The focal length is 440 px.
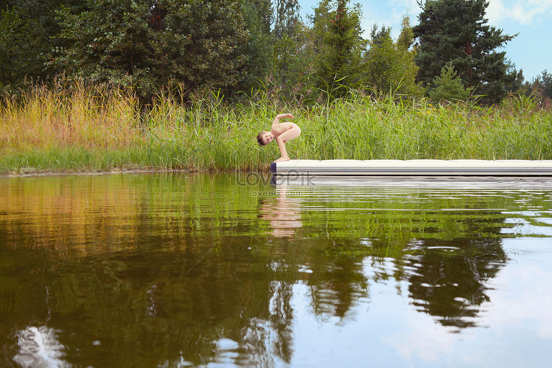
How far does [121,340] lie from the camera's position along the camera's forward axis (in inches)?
40.9

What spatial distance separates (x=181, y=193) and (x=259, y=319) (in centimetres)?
302

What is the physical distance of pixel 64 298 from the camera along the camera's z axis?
50.5 inches

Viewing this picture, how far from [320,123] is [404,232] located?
17.3 feet

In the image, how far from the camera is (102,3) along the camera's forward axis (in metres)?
15.8

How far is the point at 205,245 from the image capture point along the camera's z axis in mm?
1932

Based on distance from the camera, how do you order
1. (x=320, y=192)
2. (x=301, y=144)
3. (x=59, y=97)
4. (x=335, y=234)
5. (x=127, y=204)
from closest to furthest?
(x=335, y=234) < (x=127, y=204) < (x=320, y=192) < (x=301, y=144) < (x=59, y=97)

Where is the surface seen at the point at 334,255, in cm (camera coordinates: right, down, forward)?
(23, 28, 175)

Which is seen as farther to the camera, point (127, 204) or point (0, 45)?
point (0, 45)

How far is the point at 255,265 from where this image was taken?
5.29 feet

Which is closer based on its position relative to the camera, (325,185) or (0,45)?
(325,185)

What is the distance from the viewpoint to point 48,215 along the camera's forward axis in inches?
108

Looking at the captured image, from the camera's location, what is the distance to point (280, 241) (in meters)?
2.00

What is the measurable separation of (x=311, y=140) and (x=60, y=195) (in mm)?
4281

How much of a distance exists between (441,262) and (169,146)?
7.01 m

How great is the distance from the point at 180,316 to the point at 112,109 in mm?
9045

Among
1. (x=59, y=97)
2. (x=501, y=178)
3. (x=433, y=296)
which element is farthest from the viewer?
(x=59, y=97)

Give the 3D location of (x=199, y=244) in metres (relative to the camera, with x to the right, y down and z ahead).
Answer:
(-0.34, 0.27, 1.95)

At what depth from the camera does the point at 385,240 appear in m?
2.00

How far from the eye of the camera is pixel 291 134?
21.3 ft

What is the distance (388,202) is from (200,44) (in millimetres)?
15534

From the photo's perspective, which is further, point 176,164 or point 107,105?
point 107,105

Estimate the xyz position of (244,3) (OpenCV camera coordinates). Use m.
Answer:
(-1.53, -8.79, 21.38)
